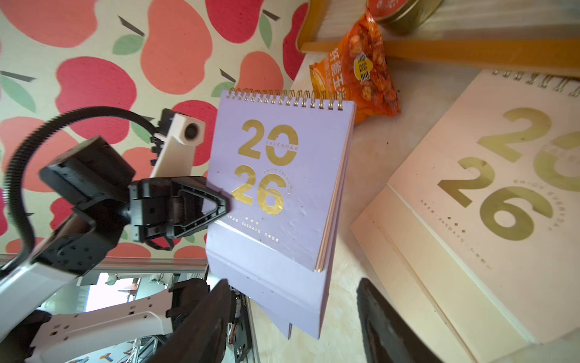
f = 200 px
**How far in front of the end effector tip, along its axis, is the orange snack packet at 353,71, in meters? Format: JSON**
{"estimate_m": 0.230}

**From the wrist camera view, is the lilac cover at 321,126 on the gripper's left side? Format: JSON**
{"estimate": false}

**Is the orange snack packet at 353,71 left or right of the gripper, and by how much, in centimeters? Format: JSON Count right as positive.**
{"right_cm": 7.8}

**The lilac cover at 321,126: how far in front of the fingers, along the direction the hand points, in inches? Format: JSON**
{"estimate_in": 3.6}

